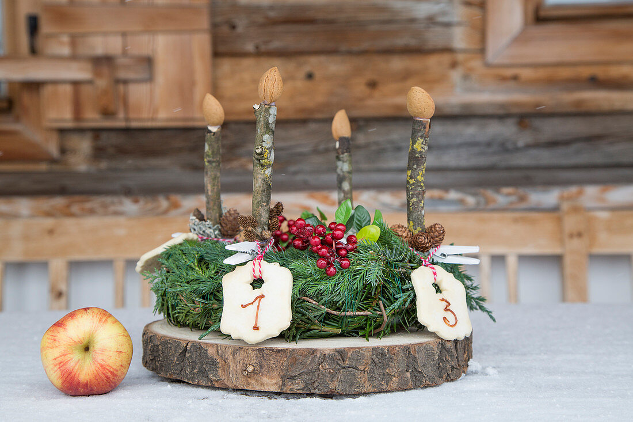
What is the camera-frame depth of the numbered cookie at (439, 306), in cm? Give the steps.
Edge pixels: (434, 265), (447, 340)
Real size parallel to the image plane: about 9.9 cm
Apparent size = sqrt((447 - 434)^2 + (340 - 265)^2) = 76 px
Focal length: about 540 px
Distance from the camera = focal length * real size / apparent size = 540 * 9.9 / 76 = 70.3 cm
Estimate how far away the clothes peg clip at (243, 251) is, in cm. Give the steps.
Edge pixels: (223, 260), (256, 253)
Real size parallel to the image plane: about 4.4 cm
Apparent size = sqrt((256 - 223)^2 + (260 - 253)^2) = 34 px
Distance from the camera = focal length * real size / apparent size = 540 * 4.4 / 34 = 69.9 cm
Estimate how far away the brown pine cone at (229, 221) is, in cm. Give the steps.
Edge pixels: (231, 208), (231, 238)
Real size parallel to the image plane: about 4.7 cm
Apparent size = 238 - 208 = 30 px
Distance from the camera = focal length * real size / apparent size = 540 * 4.7 / 30 = 84.6 cm
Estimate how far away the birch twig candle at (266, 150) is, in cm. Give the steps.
Edge pixels: (273, 67), (256, 232)
Real size parallel to the image plane: about 22.0 cm
Apparent size = sqrt((273 - 256)^2 + (232 - 67)^2) = 166 px
Distance from the camera = focal length * real size / apparent size = 540 * 22.0 / 166 = 71.6 cm
